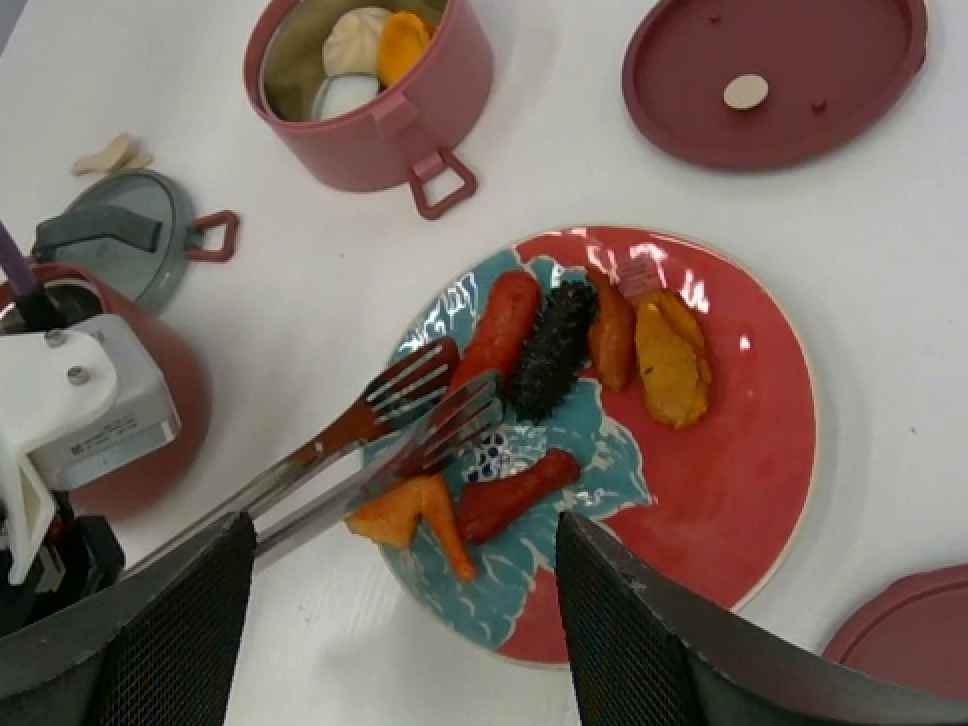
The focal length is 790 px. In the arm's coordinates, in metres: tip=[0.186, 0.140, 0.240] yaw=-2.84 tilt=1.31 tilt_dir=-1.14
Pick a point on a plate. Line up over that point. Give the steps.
Plate: at (705, 499)
Going straight down, the gripper lands at: (623, 655)
Error right in the image: about 0.044 m
Error up in the image: about 0.062 m
Image right, in the arm's axes = (cos(yaw), sin(yaw)) = (cos(-2.84), sin(-2.84)) = (-0.955, -0.297)
Image up, in the arm's axes = (-sin(yaw), cos(yaw)) = (0.297, -0.955)
Move = error right * image right + error up * image up = 0.044 * (-0.955, -0.297) + 0.062 * (0.297, -0.955) = (-0.024, -0.072) m
New position = tip + move = (0.186, 0.140) + (-0.024, -0.072) = (0.162, 0.068) m
Length of the move = sqrt((-0.024)^2 + (-0.072)^2) = 0.076 m
Lined up before the move (within 0.02 m)? 0.076 >= 0.02, so no
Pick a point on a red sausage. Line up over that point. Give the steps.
Red sausage: at (491, 505)
Going straight down, the gripper lands at: (623, 655)
Error right in the image: about -0.049 m
Error up in the image: about 0.068 m
Image right, in the arm's axes = (cos(yaw), sin(yaw)) = (cos(-2.84), sin(-2.84)) = (-0.955, -0.297)
Image up, in the arm's axes = (-sin(yaw), cos(yaw)) = (0.297, -0.955)
Move = error right * image right + error up * image up = -0.049 * (-0.955, -0.297) + 0.068 * (0.297, -0.955) = (0.067, -0.050) m
New position = tip + move = (0.186, 0.140) + (0.067, -0.050) = (0.253, 0.090) m
Length of the move = sqrt(0.067^2 + (-0.050)^2) = 0.084 m
Lined up before the move (within 0.02 m)? 0.084 >= 0.02, so no
